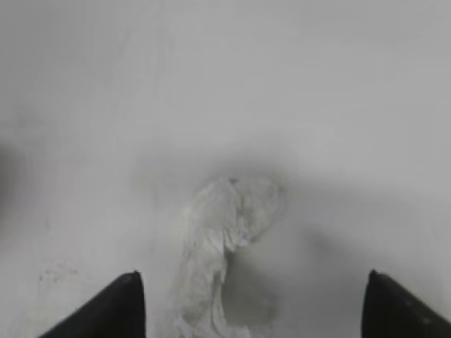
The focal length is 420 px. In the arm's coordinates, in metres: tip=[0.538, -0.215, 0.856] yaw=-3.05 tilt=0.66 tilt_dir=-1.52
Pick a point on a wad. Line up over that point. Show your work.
Wad: at (220, 278)
Spot straight below the gripper: (241, 311)
Gap right in the image ≈ -0.011 m
Gap up in the image ≈ 0.017 m
Image right, in the arm's axes = (cos(yaw), sin(yaw)) = (cos(-3.05), sin(-3.05)) = (-0.996, -0.091)
Image up, in the arm's axes = (-sin(yaw), cos(yaw)) = (0.091, -0.996)
Move = gap right × image right + gap up × image up = -0.011 × (-0.996, -0.091) + 0.017 × (0.091, -0.996) = (0.013, -0.016) m
Goal = tip + move = (0.538, -0.215) + (0.013, -0.016) = (0.551, -0.231) m
Distance to move = √(0.013² + (-0.016)²) = 0.021 m
Lined up already (within 0.02 m)? 0.021 ≥ 0.02, so no
